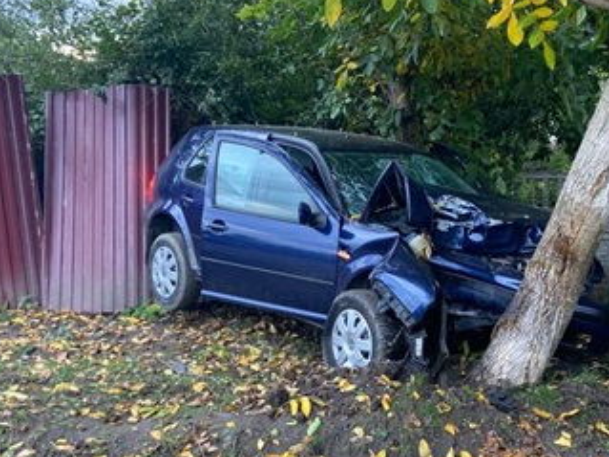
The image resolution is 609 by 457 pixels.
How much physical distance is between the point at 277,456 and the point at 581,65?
17.5ft

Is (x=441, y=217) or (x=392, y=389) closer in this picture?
(x=392, y=389)

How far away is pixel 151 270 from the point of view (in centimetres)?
719

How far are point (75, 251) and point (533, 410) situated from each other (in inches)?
187

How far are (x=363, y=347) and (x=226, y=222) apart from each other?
1814 millimetres

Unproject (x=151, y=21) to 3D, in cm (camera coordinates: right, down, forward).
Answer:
(-144, -196, 817)

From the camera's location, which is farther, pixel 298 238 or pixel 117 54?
pixel 117 54

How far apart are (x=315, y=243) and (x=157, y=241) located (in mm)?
1983

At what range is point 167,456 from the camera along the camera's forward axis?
13.4ft

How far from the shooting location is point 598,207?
14.0 ft

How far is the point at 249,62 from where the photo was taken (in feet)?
26.9

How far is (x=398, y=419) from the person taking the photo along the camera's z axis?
4.14 metres

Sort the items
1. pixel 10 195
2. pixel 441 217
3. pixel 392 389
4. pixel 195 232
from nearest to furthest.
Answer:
pixel 392 389 → pixel 441 217 → pixel 195 232 → pixel 10 195

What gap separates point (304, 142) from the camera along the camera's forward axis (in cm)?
604

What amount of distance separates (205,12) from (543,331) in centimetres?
509

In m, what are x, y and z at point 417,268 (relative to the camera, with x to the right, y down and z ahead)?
(0.66, 0.24, 4.75)

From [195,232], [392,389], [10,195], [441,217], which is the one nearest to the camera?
[392,389]

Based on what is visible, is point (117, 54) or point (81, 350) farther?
point (117, 54)

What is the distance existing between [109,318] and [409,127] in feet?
10.7

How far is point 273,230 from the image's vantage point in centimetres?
595

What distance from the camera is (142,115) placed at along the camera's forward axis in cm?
750

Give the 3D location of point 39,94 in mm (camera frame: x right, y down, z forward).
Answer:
(-2624, -1321, 8611)

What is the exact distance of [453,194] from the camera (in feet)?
19.4
